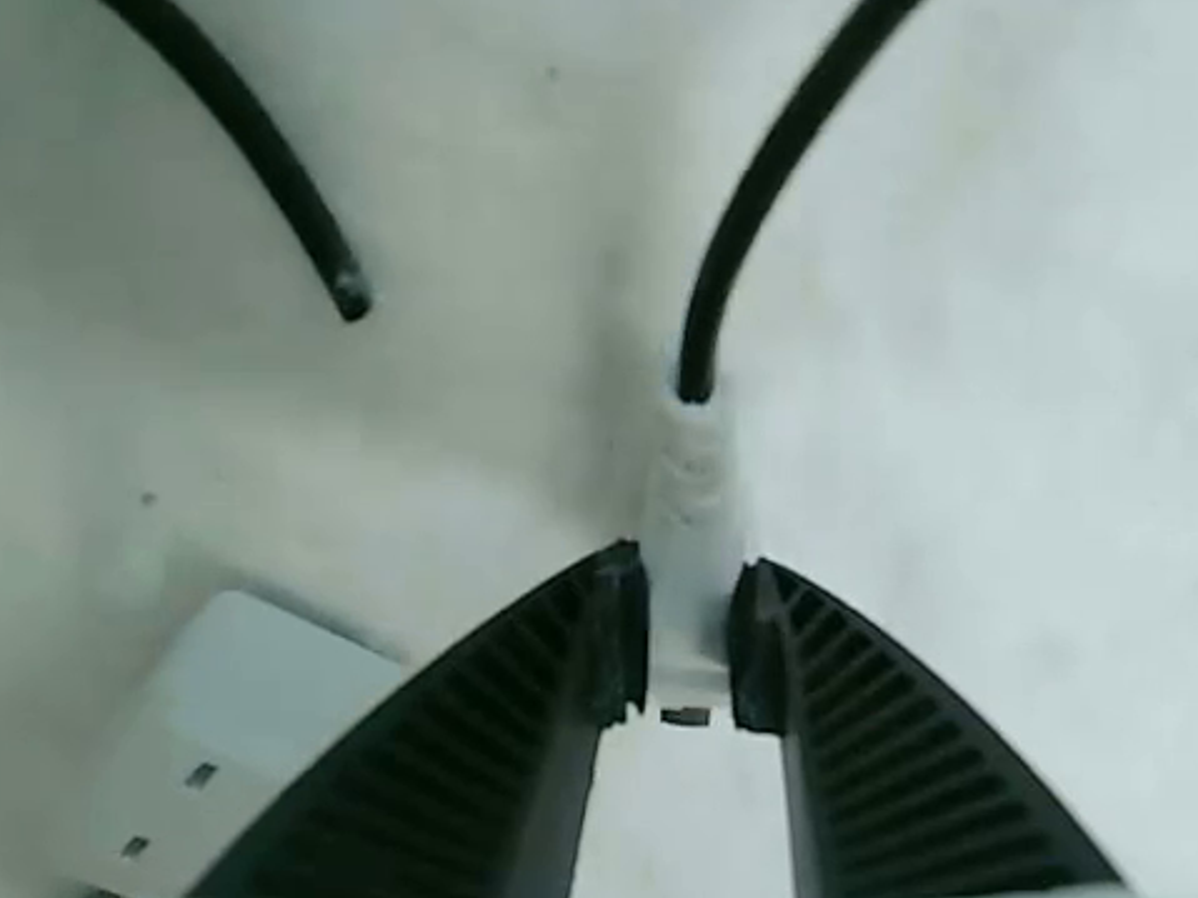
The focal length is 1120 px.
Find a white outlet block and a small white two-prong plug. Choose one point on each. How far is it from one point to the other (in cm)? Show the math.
White outlet block: pixel (233, 726), depth ≈ 14.0 cm
Small white two-prong plug: pixel (691, 506), depth ≈ 12.0 cm
Gap across the image ≈ 6.4 cm
Depth gap = 14.0 - 12.0 = 2.0 cm
Distance = √(gap across the image² + depth gap²) = √(6.4² + 2.0²) = 6.7 cm
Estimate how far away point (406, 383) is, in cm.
11.7
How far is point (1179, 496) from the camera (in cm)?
12.5
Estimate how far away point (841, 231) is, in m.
0.104
